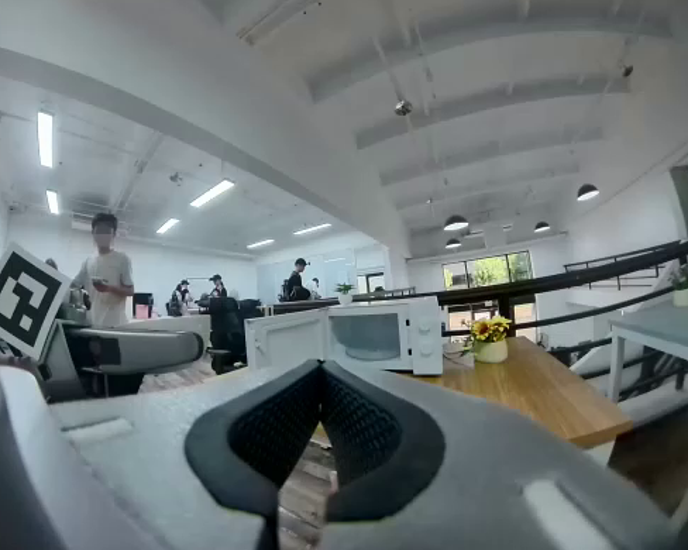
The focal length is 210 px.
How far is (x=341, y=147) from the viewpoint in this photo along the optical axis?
3.04 meters

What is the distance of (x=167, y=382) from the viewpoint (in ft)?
7.54

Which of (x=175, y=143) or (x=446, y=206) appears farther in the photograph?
(x=446, y=206)

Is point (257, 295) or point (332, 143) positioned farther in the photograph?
point (257, 295)

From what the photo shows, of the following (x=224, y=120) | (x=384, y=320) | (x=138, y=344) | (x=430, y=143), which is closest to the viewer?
(x=138, y=344)

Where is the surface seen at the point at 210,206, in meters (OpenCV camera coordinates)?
(-3.060, -1.555, 4.216)

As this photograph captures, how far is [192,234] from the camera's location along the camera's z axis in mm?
4973

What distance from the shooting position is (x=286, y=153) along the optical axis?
74.43 inches

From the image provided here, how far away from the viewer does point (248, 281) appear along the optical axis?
5.75 meters

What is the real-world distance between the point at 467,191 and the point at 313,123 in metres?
4.14

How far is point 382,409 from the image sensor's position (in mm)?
68

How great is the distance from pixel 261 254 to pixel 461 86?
19.562 ft

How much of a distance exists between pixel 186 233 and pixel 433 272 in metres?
6.97

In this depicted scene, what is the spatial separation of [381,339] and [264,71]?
8.816 feet

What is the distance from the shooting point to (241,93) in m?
1.37

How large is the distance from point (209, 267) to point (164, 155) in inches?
133.82

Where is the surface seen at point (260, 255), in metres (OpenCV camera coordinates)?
(-2.453, -0.543, 5.924)

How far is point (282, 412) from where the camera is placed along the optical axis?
0.252ft

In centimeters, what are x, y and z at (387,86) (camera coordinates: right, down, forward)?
(65.6, -262.5, 235.2)

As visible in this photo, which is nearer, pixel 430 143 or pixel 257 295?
pixel 430 143

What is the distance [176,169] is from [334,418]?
457.9 cm

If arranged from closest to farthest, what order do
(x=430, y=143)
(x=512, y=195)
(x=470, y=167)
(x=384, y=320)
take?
(x=384, y=320), (x=430, y=143), (x=470, y=167), (x=512, y=195)

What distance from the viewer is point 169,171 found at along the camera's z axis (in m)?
2.90
